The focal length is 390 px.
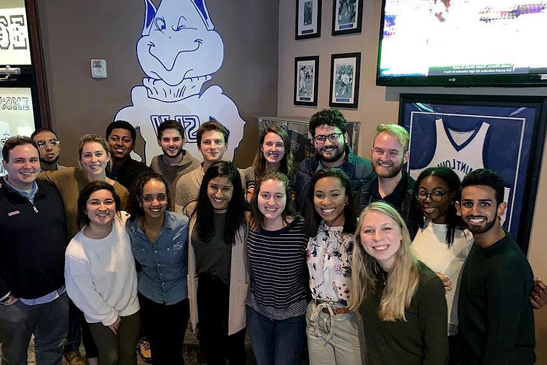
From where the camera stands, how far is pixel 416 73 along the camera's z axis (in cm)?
260

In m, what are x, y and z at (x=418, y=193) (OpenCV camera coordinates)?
(0.63, 0.05, 1.74)

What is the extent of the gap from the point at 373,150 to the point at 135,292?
1.45 metres

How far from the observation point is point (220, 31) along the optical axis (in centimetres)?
347

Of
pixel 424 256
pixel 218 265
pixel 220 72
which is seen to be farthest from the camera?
pixel 220 72

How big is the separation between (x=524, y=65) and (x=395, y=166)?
0.92 m

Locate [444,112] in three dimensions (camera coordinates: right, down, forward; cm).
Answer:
(108, -44, 255)

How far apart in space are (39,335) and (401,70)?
9.04ft

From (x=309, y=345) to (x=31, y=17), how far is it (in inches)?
119

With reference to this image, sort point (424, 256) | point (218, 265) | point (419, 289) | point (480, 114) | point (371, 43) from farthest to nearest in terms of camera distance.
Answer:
point (371, 43) > point (480, 114) > point (218, 265) > point (424, 256) > point (419, 289)

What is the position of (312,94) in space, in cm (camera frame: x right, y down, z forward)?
(34, -77, 348)

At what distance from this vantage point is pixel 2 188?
196 cm

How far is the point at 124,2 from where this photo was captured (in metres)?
3.09

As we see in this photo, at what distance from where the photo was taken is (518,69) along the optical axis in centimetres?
218

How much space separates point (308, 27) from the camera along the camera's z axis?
11.3ft

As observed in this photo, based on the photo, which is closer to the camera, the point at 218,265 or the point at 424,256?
the point at 424,256

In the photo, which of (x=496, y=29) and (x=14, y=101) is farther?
(x=14, y=101)

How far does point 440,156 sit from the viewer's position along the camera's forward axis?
260cm

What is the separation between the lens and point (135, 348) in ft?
6.95

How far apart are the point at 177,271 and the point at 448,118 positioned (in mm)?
1889

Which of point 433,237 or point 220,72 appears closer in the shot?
point 433,237

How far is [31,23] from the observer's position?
2.92 m

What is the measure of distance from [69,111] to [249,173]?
5.38 feet
